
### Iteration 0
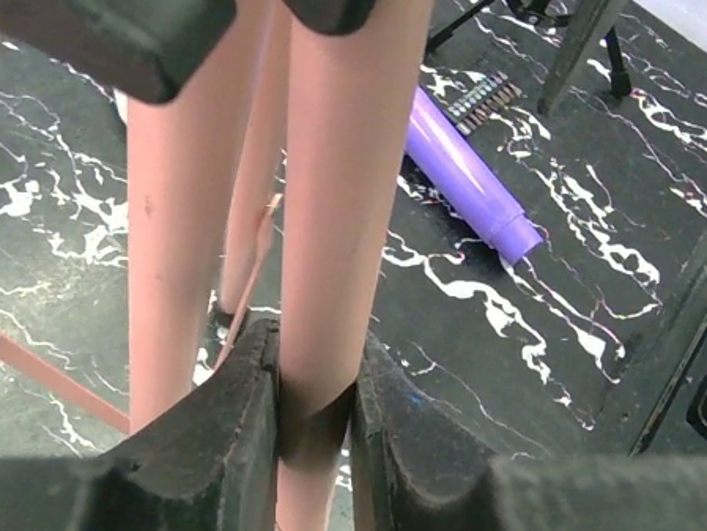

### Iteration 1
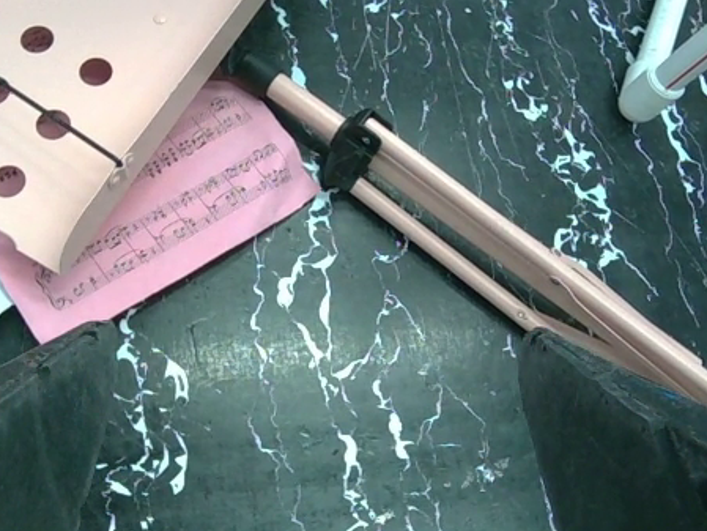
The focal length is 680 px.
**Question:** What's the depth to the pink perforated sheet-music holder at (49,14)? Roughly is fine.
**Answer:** The picture puts the pink perforated sheet-music holder at (49,14) at a depth of 0.41 metres.

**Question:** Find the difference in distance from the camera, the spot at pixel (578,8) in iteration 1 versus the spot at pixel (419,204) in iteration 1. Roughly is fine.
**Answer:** Relative to the spot at pixel (419,204) in iteration 1, the spot at pixel (578,8) in iteration 1 is further back by 0.11 metres.

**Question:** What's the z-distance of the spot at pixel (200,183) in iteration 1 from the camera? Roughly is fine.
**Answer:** The spot at pixel (200,183) in iteration 1 has a depth from the camera of 0.45 metres.

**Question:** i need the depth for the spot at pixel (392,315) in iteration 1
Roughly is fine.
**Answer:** Seen from the camera, the spot at pixel (392,315) in iteration 1 lies at a depth of 0.46 metres.

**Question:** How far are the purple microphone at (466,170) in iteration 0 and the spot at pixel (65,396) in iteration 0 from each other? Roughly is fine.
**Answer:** The segment joining the purple microphone at (466,170) in iteration 0 and the spot at pixel (65,396) in iteration 0 has a length of 0.26 metres.

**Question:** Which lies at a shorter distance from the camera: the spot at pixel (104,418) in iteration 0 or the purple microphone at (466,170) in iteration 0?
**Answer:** Of the spot at pixel (104,418) in iteration 0 and the purple microphone at (466,170) in iteration 0, the lower depth value goes to the spot at pixel (104,418) in iteration 0.

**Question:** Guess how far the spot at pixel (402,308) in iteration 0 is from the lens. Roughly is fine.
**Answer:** Judging by eye, the spot at pixel (402,308) in iteration 0 is 0.39 metres from the camera.

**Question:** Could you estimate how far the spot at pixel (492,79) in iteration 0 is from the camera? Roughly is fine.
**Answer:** The estimated depth of the spot at pixel (492,79) in iteration 0 from the camera is 0.51 metres.

